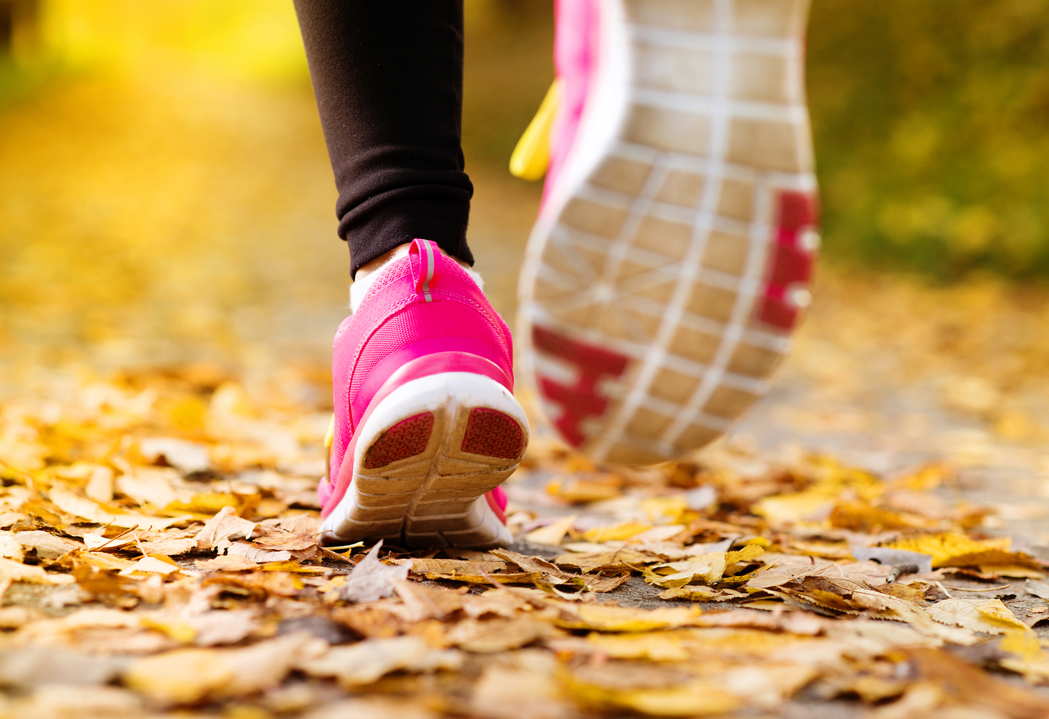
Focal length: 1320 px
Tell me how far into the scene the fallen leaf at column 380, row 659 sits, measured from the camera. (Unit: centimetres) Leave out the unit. 47.4
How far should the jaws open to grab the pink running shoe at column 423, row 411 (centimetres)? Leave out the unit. 8.3
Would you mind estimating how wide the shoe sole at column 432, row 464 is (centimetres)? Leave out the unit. 8.1
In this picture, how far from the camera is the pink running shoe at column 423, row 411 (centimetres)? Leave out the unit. 54.4
